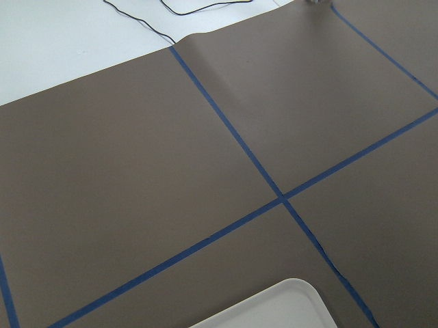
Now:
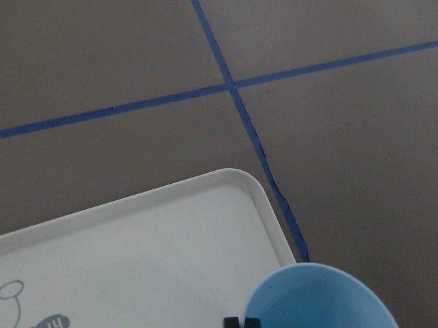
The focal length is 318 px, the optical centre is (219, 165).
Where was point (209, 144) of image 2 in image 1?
[282, 250]
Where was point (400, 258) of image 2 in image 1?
[435, 305]
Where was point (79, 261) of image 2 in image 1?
out of view
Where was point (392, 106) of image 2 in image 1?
[399, 185]
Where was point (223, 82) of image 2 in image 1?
[276, 197]
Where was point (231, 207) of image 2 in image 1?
[313, 296]
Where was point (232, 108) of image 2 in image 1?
[289, 217]
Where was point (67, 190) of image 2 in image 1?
[200, 311]
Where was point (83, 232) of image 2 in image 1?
out of view
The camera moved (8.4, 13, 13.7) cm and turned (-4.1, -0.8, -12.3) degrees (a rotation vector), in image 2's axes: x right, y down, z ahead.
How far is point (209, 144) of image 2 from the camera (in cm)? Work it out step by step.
Match in image 1: (282, 250)
Lens distortion: small
With the camera's turn undone = (282, 250) rotated by (4.1, 0.8, 12.3) degrees = (269, 238)
Disparity in y = 238 - 144 = 94 px
Pixels from centre = 238 - 165 = 73 px
Depth = (focal length · move down - pixels from centre · move ahead) / disparity = (318 · 13 - 73 · 13.7) / 94 = (4134 - 1000.1) / 94 = 3133.9 / 94 = 33.3 cm
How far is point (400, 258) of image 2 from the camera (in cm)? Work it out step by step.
Match in image 1: (435, 305)
Lens distortion: small
With the camera's turn undone = (435, 305) rotated by (4.1, 0.8, 12.3) degrees = (403, 322)
Disparity in y = 322 - 258 = 64 px
Pixels from centre = 322 - 165 = 157 px
Depth = (focal length · move down - pixels from centre · move ahead) / disparity = (318 · 13 - 157 · 13.7) / 64 = (4134 - 2150.9) / 64 = 1983.1 / 64 = 31.0 cm
